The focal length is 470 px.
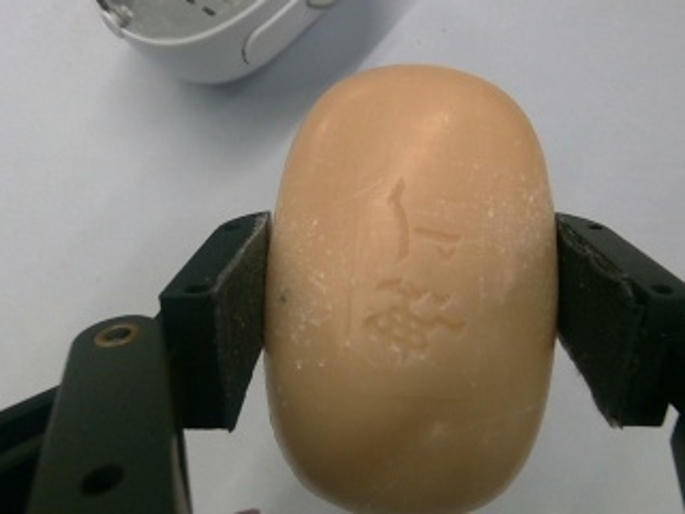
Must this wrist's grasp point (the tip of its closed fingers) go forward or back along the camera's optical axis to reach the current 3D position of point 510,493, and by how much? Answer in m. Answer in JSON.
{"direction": "forward", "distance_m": 0.061}

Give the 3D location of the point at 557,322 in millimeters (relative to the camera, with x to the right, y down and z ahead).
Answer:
(45, 14, 93)

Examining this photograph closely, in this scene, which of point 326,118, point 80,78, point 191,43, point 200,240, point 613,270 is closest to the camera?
point 613,270

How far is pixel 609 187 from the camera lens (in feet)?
0.635

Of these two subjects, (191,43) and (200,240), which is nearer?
(191,43)

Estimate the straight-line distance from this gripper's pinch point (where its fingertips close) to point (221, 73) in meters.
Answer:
0.122

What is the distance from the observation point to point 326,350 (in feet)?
0.268

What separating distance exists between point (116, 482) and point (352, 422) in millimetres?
38

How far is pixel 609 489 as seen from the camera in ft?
0.541

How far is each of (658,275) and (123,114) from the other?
0.226 meters

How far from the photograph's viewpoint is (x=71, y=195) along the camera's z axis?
21.4 centimetres

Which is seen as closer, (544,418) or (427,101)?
(427,101)

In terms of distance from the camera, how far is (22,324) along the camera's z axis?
0.200m

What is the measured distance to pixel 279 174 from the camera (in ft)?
0.685

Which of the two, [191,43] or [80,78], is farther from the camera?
[80,78]

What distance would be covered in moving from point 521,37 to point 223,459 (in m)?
0.227

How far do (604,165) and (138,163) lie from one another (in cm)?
20.8

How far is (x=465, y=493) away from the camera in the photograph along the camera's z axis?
82mm

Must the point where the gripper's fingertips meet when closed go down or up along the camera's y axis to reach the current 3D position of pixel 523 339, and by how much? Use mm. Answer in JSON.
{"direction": "down", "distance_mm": 20}

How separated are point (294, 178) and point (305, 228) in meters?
0.012

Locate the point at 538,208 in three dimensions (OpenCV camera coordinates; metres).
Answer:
(0.039, -0.010, 0.090)

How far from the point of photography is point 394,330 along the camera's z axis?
7.9cm

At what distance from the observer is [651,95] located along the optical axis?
7.96 inches

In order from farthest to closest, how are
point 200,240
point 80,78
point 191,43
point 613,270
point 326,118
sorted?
point 80,78 > point 200,240 > point 191,43 > point 326,118 > point 613,270

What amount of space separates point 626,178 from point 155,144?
0.211 metres

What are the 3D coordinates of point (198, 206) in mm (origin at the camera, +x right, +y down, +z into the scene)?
(-62, -22, 208)

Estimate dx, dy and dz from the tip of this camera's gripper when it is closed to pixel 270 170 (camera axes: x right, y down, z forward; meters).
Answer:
(-0.045, -0.034, 0.103)
